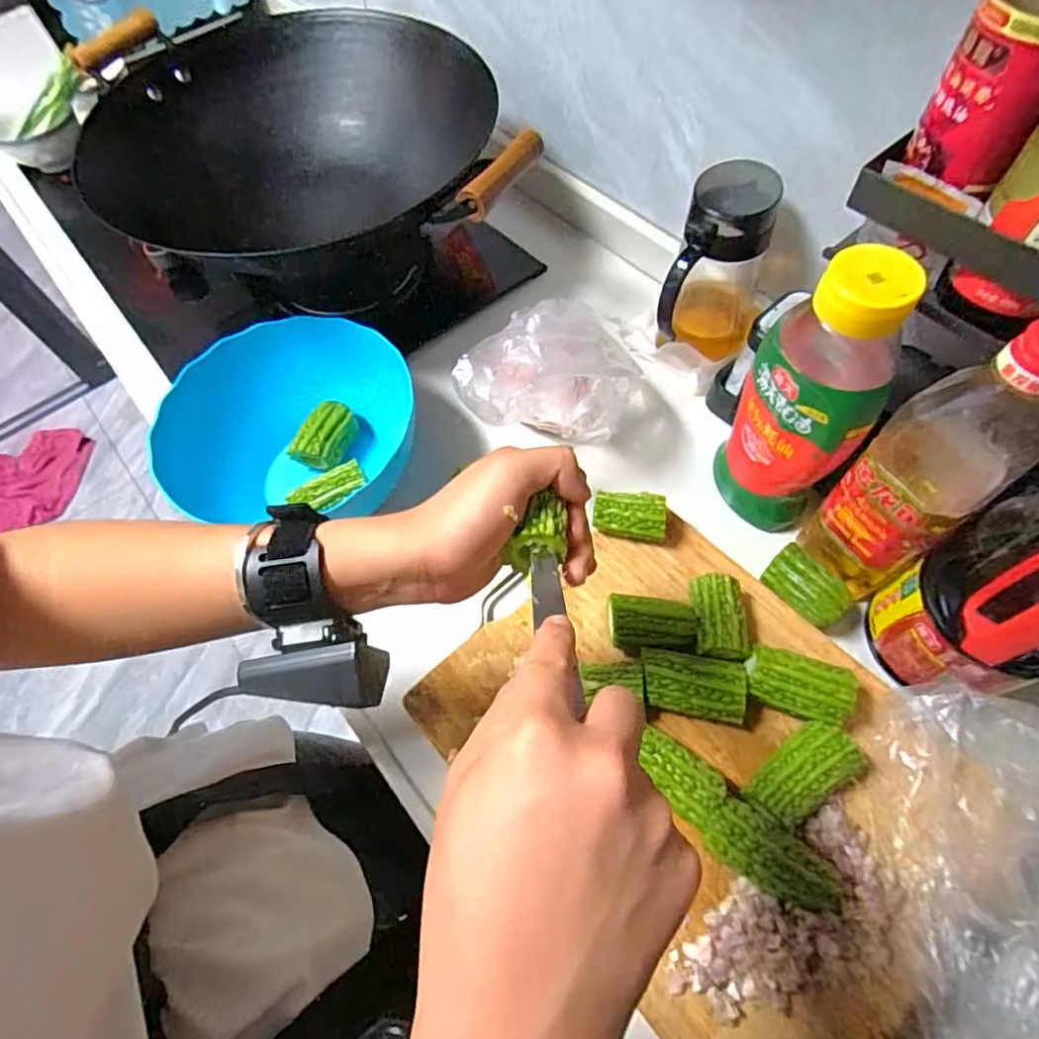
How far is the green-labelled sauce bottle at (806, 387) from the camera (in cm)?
43.2
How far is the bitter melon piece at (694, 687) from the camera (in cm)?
42.5
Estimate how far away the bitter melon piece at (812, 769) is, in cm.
39.4
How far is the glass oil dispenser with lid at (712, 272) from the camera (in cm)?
54.3
